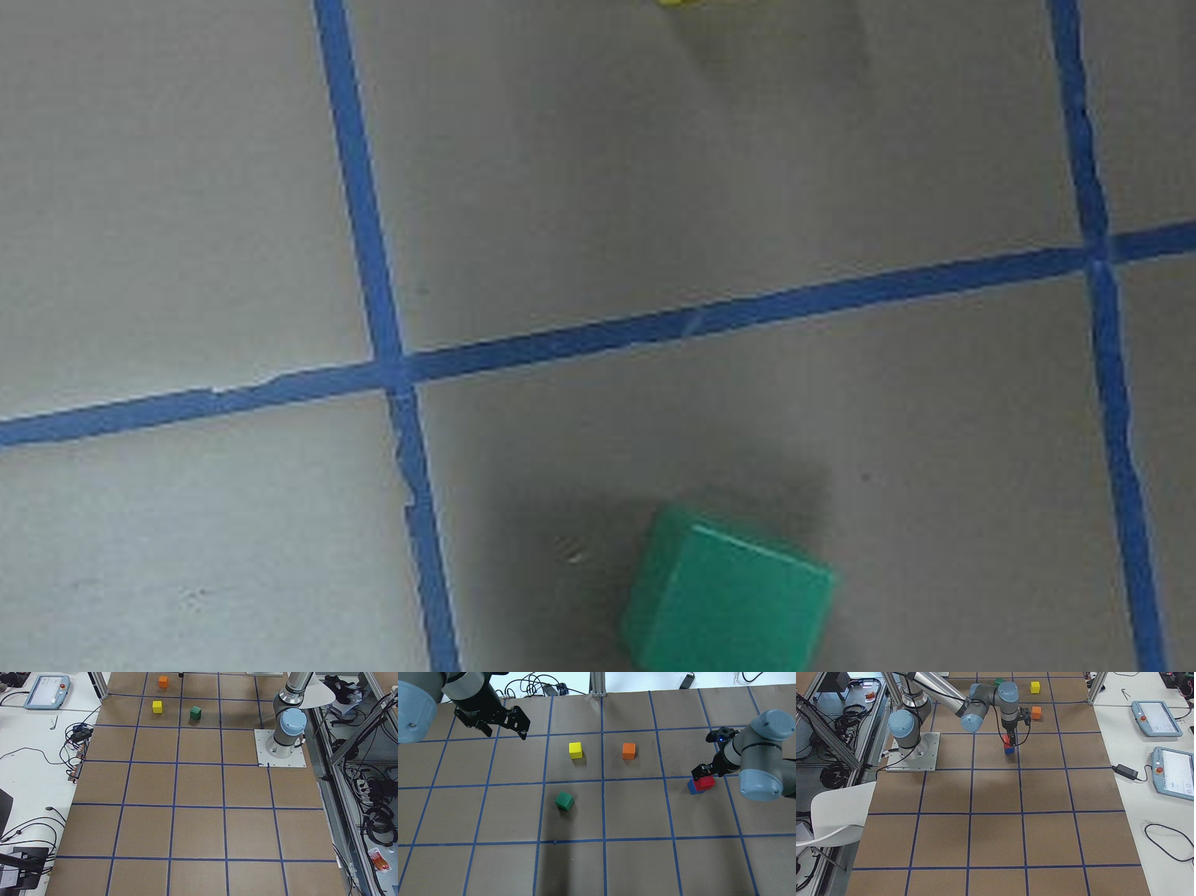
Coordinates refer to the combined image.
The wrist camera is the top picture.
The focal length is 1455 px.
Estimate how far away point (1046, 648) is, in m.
0.50
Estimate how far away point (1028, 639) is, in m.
0.50
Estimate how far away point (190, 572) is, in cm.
50.2
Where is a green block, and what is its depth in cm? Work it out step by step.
Pixel: (736, 611)
Edge pixels: (634, 579), (818, 649)
Size in pixels = sqrt((818 - 634)^2 + (649 - 579)^2) = 197 px
Physical size ≈ 6.1 cm
Distance from the camera = focal length * physical size / size in pixels = 1455 * 6.1 / 197 = 45.1 cm
